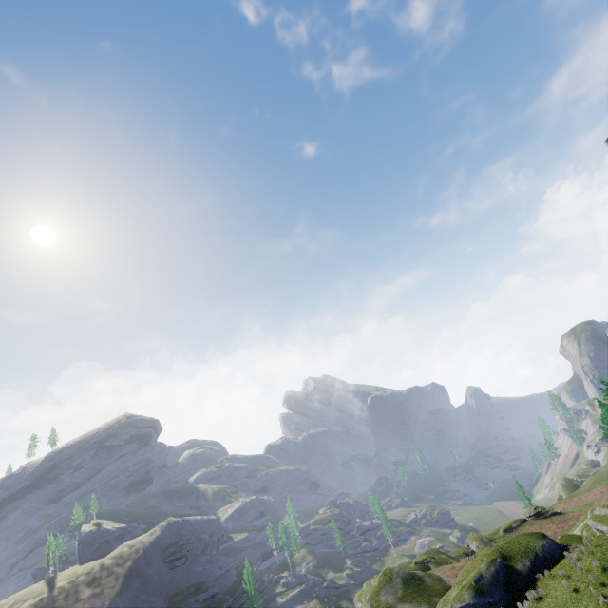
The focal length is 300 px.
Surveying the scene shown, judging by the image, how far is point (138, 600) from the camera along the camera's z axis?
73.9 metres

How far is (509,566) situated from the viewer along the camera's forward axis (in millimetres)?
28578

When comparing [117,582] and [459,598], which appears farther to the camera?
[117,582]

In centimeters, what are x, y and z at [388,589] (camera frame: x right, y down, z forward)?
(890, 3023, 3219)

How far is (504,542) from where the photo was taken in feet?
100

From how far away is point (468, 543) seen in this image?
56.4m

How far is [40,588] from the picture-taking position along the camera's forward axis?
73.1m

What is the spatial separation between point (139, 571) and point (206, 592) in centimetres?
1888

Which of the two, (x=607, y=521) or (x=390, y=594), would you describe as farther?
(x=390, y=594)

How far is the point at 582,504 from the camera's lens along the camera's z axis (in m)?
61.5

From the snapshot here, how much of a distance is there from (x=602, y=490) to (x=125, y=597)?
111m

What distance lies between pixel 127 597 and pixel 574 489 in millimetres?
113748

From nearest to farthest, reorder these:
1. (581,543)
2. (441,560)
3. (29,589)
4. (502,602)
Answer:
1. (502,602)
2. (581,543)
3. (441,560)
4. (29,589)

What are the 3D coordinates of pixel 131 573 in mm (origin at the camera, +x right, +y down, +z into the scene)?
(-44382, 69325, 78250)

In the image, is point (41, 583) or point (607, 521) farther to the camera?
point (41, 583)

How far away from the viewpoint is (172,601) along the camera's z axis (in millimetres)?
77125

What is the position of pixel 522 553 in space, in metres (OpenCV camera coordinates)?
(20.87, 23.76, 28.97)

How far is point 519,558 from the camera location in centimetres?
2880

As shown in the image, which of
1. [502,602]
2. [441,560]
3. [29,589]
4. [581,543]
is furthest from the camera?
[29,589]

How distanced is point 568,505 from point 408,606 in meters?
59.4

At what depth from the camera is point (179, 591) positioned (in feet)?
261

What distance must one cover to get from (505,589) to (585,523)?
687 inches

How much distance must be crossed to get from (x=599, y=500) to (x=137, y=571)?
10802 centimetres
